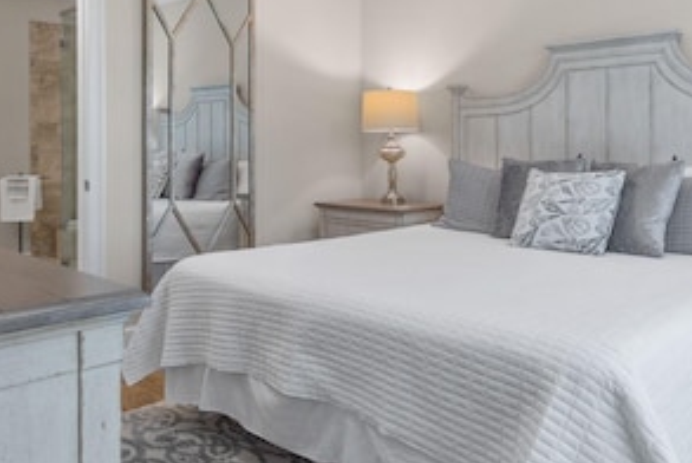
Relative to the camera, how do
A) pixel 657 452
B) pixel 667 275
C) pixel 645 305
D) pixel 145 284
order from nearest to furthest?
pixel 657 452 < pixel 645 305 < pixel 667 275 < pixel 145 284

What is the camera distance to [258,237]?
4.45m

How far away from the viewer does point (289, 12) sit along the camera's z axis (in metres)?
4.47

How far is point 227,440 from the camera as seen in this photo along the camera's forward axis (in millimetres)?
2673

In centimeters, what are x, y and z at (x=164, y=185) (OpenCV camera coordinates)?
(-103, -28, 398)

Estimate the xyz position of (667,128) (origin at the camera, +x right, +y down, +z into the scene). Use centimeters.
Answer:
(160, -52, 327)

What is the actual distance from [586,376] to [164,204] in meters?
2.97

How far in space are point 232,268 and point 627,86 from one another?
7.31ft

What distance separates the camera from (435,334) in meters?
1.82

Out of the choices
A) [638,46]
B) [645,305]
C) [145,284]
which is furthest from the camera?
[145,284]

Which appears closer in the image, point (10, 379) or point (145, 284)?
point (10, 379)

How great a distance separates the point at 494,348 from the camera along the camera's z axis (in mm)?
1687

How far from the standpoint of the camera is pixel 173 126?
13.0 ft

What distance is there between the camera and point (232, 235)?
4371 mm

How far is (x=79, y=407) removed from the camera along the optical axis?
36.1 inches

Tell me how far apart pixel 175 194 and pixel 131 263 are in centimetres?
46

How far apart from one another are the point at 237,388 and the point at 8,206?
3.65 meters

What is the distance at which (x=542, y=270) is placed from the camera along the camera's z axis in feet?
8.00

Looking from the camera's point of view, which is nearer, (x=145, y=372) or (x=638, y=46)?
(x=145, y=372)

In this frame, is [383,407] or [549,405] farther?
[383,407]

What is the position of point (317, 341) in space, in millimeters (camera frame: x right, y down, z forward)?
(-78, 318, 2109)

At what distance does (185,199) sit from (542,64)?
224cm

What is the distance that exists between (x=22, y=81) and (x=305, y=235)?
279 centimetres
